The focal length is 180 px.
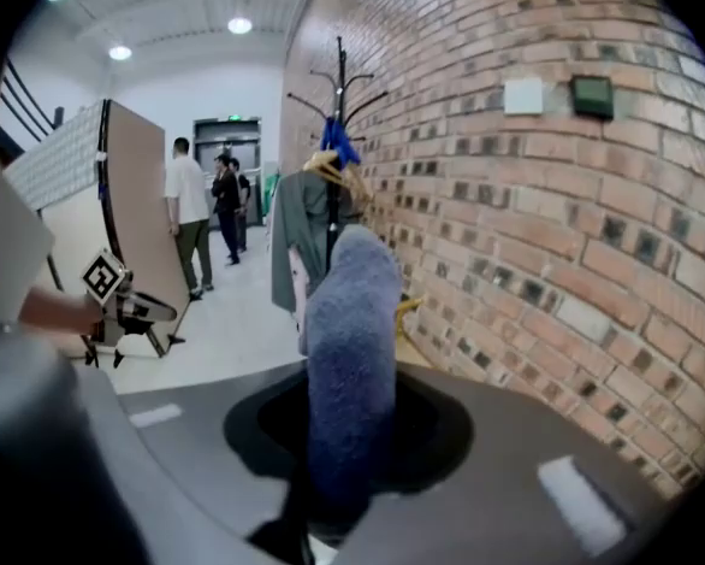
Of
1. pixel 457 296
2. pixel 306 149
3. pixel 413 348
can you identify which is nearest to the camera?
pixel 457 296

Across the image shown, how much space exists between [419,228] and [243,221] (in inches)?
128.91

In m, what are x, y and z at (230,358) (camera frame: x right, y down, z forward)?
(-0.931, 0.592, 1.188)

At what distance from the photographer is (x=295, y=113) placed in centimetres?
206.2

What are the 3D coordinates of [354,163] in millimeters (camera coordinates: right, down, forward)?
(8, -439, 593)

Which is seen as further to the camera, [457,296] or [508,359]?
[457,296]

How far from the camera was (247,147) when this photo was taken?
3945 mm

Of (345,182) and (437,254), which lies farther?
(345,182)

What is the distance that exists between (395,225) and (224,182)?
2534mm

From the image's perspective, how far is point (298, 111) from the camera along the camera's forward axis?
1.86 m

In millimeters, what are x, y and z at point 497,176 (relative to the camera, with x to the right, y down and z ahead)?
(347, -248, 326)

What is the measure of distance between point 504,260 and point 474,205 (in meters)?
0.16

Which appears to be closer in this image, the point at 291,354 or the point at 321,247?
the point at 321,247

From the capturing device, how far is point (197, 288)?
5.974 ft

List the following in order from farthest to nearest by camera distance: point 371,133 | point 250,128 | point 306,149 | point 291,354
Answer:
point 250,128
point 306,149
point 291,354
point 371,133

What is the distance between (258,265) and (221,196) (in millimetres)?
1181

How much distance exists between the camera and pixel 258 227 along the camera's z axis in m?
4.74

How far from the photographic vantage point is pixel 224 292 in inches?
77.82

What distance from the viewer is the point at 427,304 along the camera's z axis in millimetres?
614

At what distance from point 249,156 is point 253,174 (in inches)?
24.16

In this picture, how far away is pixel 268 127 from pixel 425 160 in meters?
5.28

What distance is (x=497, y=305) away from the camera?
15.49 inches

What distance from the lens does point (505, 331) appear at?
37.7cm
